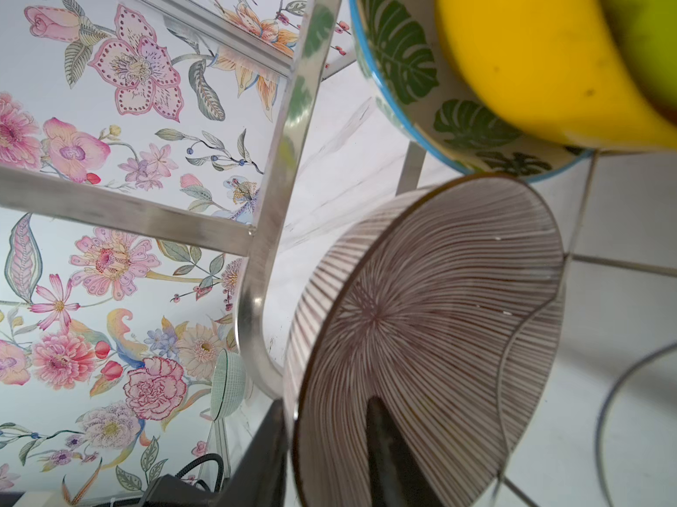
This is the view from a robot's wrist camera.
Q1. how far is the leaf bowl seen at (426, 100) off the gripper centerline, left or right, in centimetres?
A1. 3.3 cm right

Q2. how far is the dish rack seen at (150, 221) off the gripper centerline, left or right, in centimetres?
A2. 6.2 cm left

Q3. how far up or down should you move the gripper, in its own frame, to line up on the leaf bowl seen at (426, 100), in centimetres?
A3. 8.5 cm up

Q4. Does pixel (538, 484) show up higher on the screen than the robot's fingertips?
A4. no

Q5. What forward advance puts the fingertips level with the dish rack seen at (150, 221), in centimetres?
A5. 3.8 cm

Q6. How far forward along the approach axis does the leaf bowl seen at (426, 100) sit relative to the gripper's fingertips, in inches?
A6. 1.5 in

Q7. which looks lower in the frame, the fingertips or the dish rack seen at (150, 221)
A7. the fingertips

